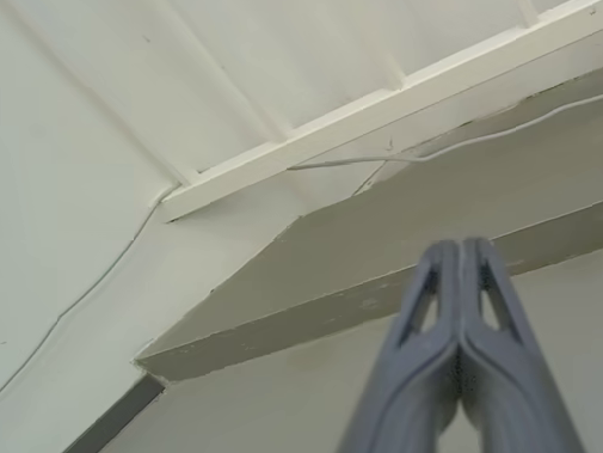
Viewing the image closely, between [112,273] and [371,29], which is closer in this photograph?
[371,29]

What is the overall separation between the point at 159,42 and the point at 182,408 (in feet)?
1.93

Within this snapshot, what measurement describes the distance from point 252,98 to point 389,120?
19.7 cm

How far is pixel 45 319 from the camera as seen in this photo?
3.323ft

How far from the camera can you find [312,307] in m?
0.89

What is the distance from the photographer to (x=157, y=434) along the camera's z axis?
1028 millimetres

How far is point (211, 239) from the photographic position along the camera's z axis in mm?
1077

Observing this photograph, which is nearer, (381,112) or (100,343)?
(381,112)

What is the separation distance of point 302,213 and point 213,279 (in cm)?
19.5

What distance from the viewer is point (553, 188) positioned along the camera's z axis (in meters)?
0.71

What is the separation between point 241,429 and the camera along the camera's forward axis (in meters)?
0.90

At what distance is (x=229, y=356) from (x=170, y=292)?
0.16 meters

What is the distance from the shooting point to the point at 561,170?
0.73 meters

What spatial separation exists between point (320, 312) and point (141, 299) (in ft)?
1.09

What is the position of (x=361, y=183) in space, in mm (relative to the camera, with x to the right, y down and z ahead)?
(112, -79, 1092)

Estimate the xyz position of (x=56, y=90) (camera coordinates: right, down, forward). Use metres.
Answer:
(-0.344, -0.197, 0.931)

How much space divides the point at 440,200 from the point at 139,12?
0.53 meters

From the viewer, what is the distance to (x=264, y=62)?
1032 mm

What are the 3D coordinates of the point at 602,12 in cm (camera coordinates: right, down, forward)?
(34.9, -25.3, 62.4)

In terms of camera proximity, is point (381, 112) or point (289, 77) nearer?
point (381, 112)

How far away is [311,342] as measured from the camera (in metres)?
0.94
